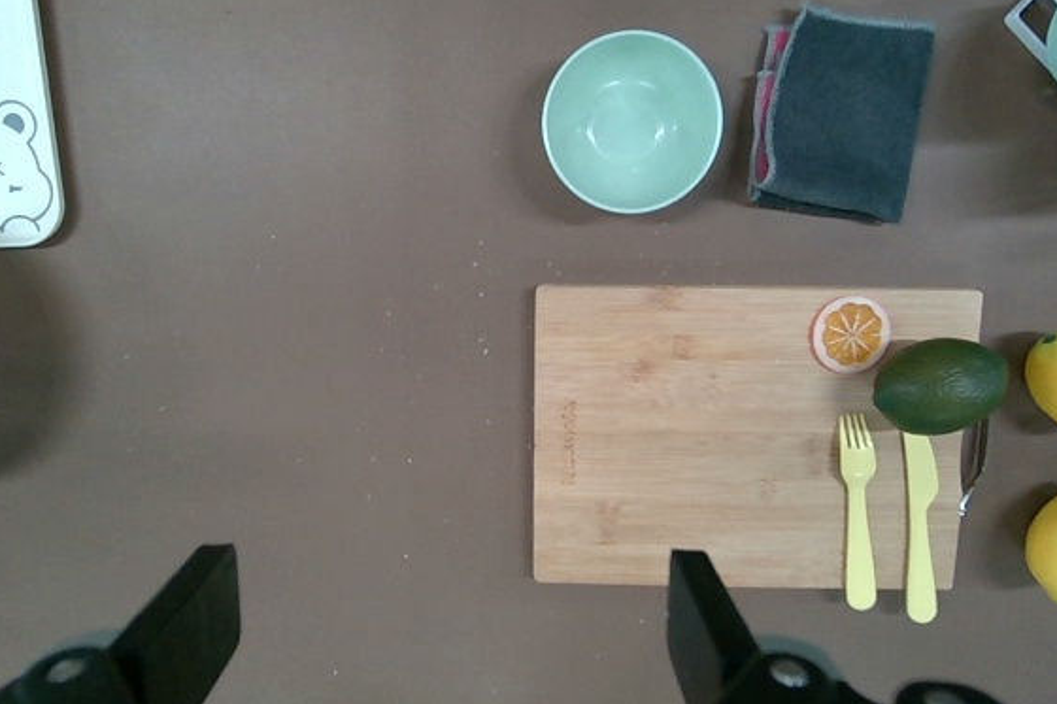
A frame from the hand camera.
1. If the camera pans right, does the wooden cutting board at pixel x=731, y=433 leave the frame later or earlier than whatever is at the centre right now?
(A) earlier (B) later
B
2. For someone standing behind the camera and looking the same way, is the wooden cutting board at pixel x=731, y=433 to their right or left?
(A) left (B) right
B
